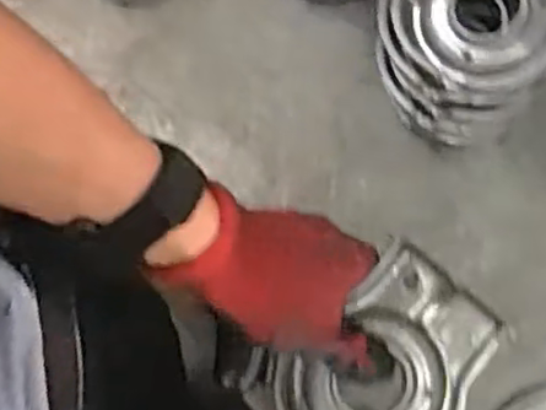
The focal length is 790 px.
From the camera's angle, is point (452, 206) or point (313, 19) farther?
point (313, 19)

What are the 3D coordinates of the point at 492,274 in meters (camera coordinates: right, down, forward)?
(0.133, 0.042, 0.476)

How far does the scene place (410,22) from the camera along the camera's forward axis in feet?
1.423

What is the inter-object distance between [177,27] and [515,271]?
281 mm

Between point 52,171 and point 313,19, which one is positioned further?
point 313,19

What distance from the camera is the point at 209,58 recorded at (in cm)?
54.4

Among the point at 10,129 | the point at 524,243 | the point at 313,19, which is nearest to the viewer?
the point at 10,129

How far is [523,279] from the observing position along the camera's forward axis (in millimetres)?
475

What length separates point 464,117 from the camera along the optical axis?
445 mm

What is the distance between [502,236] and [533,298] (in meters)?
0.041

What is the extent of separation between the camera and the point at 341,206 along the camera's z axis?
0.505 meters

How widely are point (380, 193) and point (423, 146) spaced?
0.041 m

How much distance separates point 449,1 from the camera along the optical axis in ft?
1.444

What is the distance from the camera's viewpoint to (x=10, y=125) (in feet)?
0.963

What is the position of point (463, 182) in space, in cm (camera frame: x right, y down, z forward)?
(11.9, -1.4, 48.9)

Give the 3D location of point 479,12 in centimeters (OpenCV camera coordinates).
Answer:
(12.7, -11.8, 46.8)

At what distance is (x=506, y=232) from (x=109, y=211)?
0.832 ft

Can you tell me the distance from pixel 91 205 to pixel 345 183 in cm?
21.1

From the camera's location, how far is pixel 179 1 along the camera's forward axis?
55.9 centimetres

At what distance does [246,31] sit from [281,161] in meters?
0.098

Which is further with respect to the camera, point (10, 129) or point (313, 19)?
point (313, 19)

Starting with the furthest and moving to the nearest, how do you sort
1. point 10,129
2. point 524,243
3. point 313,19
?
point 313,19 → point 524,243 → point 10,129

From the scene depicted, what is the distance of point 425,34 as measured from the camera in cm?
43.3
